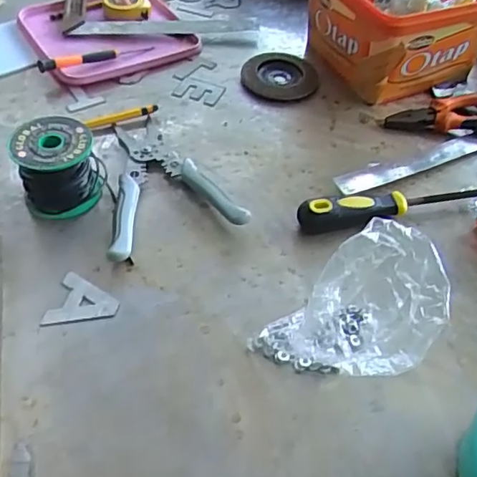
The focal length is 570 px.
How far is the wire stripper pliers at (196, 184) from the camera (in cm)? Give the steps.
Opposite edges: (118, 125), (118, 261)
Actual span across the line of sight ≈ 13.5 cm
Span in the image = 261 − 125 = 136 px
Distance from the camera = focal length × actual span / span in the image = 570 × 13.5 / 136 = 56.6 cm
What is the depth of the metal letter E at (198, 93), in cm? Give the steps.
Opposite edges: (177, 85), (221, 97)
Actual span across the line of sight ≈ 5.5 cm
Span in the image = √((221 − 177)² + (97 − 85)²) = 46 px
Distance from the camera = focal length × actual span / span in the image = 570 × 5.5 / 46 = 68.2 cm
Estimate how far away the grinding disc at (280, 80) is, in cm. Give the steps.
Opposite edges: (240, 77), (319, 77)
Actual span across the line of sight ≈ 9.9 cm
Span in the image = 319 − 240 = 79 px
Distance from the camera = focal length × actual span / span in the image = 570 × 9.9 / 79 = 71.4 cm
